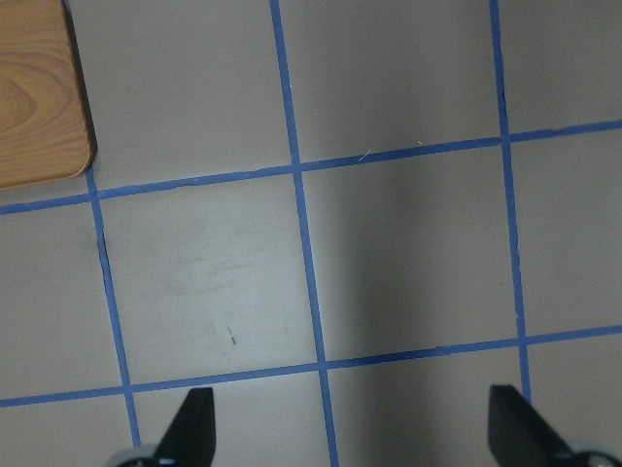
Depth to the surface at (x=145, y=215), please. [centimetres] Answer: 53.1 cm.
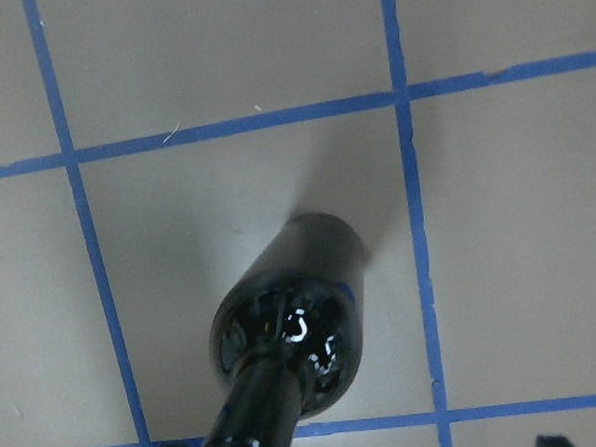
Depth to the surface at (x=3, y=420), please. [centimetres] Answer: 48.1 cm.
